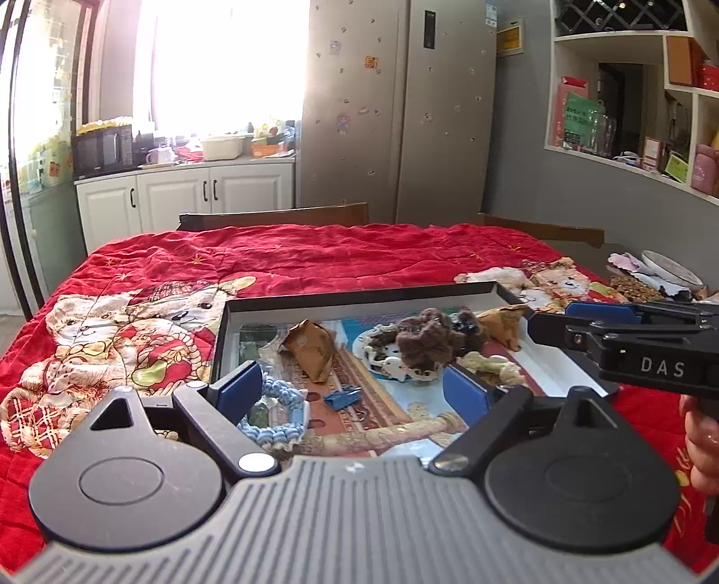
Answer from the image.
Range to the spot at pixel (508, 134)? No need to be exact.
1.4m

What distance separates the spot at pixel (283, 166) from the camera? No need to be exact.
1.7m

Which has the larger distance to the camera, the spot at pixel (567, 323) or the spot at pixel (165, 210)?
the spot at pixel (165, 210)

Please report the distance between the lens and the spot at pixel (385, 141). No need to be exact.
1.4m

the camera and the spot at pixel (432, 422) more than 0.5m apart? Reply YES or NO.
NO

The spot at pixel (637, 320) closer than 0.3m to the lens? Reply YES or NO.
YES

